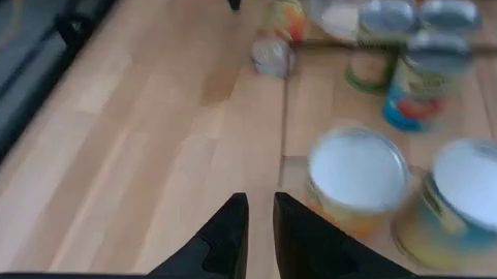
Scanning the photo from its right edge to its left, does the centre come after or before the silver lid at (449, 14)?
after
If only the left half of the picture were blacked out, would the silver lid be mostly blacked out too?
no
